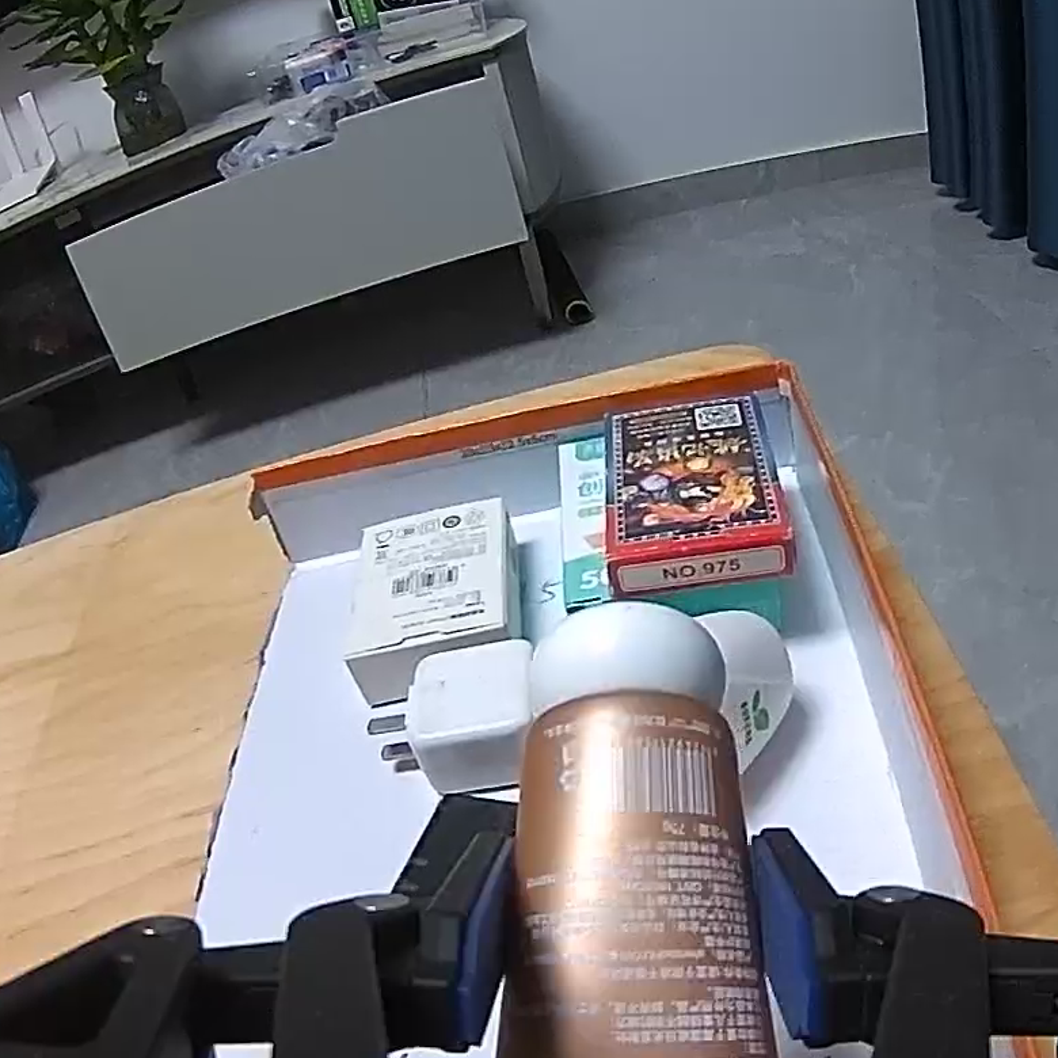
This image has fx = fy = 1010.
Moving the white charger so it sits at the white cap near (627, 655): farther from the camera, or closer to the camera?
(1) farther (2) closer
(2) closer
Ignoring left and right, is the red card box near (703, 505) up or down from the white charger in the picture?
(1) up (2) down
(1) up
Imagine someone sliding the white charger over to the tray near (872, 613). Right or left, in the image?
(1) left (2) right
(2) right
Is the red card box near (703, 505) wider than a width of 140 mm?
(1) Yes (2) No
(2) No
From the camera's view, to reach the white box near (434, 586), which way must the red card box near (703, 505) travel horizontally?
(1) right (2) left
(2) left
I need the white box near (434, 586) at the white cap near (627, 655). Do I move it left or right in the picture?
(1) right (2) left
(1) right
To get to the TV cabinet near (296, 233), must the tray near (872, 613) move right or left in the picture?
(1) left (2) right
(1) left
